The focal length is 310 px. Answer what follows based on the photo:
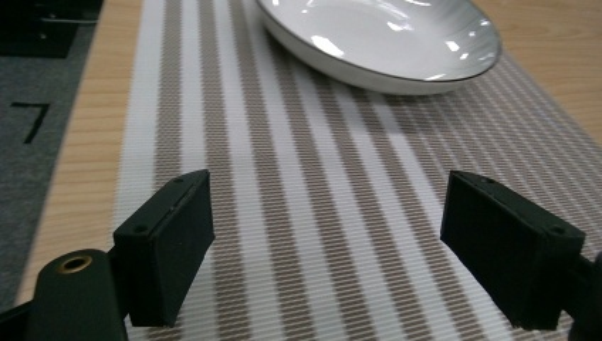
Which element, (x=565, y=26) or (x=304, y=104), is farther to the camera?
(x=565, y=26)

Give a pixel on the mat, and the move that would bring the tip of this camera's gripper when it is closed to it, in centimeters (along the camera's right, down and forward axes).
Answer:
(298,164), offset (-1.1, -1.1, 4.2)

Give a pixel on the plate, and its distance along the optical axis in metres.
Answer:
(384, 39), 0.247 metres

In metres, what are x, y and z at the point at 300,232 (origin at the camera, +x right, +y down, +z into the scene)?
(0.000, 0.027, 0.134)

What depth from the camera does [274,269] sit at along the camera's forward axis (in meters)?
0.122

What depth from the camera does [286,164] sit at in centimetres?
15.4

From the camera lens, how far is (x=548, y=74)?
0.266 metres

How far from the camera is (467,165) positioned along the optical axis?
0.584ft

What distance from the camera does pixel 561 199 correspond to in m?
0.176

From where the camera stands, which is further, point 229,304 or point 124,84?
point 124,84

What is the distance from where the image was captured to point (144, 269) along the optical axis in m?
0.063

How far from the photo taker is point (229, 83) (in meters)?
0.182

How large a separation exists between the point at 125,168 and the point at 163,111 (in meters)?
0.039

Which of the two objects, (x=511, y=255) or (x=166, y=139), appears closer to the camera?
(x=511, y=255)

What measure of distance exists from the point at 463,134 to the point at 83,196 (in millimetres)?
207

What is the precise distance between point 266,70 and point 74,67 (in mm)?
1137

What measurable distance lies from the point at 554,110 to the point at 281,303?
0.251 m

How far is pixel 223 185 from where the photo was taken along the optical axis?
140 mm

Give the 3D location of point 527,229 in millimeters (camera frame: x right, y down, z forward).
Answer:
(47, 12, 64)
